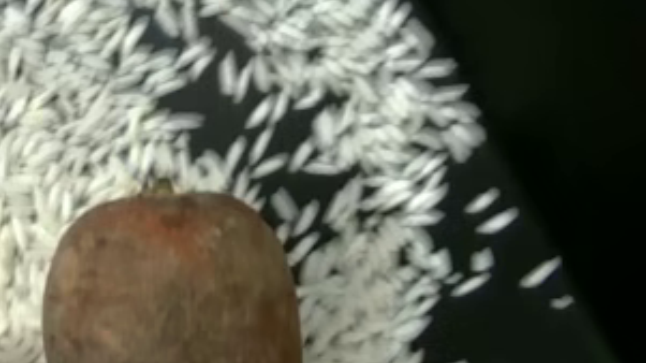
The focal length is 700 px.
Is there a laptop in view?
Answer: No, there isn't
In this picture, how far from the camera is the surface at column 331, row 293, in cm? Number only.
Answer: 13.1
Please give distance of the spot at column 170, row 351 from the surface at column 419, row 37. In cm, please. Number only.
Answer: 8.2
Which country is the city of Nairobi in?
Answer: Kenya
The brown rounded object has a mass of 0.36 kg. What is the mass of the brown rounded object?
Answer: The brown rounded object has a mass of 0.36 kg.
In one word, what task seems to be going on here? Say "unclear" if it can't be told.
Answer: Unclear
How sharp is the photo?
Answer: Somewhat blurry
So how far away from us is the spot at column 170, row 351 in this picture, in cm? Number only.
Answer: 7.7
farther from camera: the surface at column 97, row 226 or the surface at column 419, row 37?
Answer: surface at column 419, row 37
